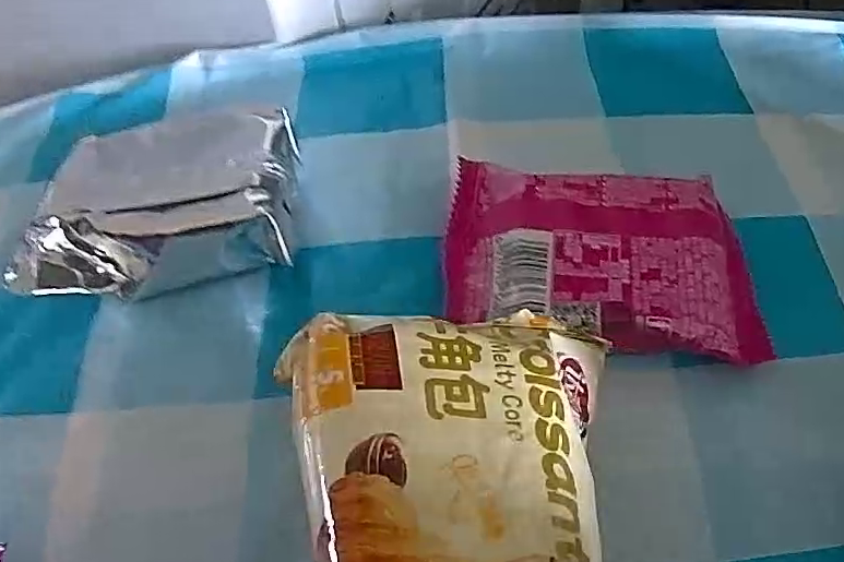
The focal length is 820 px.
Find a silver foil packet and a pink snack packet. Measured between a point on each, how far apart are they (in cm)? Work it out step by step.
Silver foil packet: at (173, 203), depth: about 22.0 cm
Pink snack packet: at (640, 262), depth: about 21.6 cm
Gap in the image plane: about 13.4 cm
Depth gap = 22.0 - 21.6 = 0.4 cm
Distance = sqrt(gap in the image plane^2 + depth gap^2) = sqrt(13.4^2 + 0.4^2) = 13.4 cm
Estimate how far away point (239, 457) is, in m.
0.203
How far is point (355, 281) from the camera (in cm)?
23.4
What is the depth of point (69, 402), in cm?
21.5
